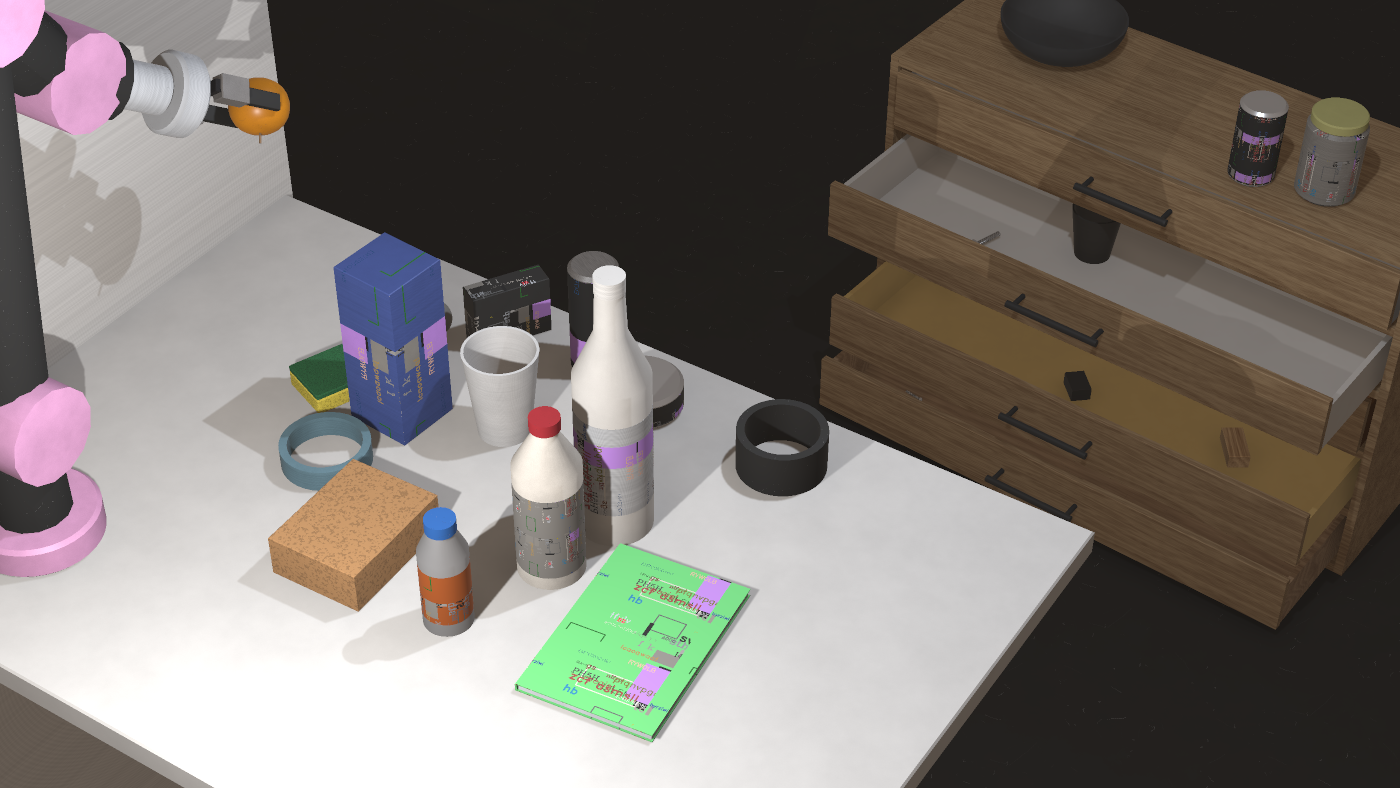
the bottle near (548, 504) camera range (feet) = 7.0
distance camera to the spot at pixel (421, 426) (feet) = 7.7
the box near (394, 337) distance from lens (feet) = 7.4
sensor-to-spot at pixel (444, 366) distance (feet) = 7.7
the spot at pixel (673, 370) ↔ the box near (394, 337) distance (feet) = 1.0
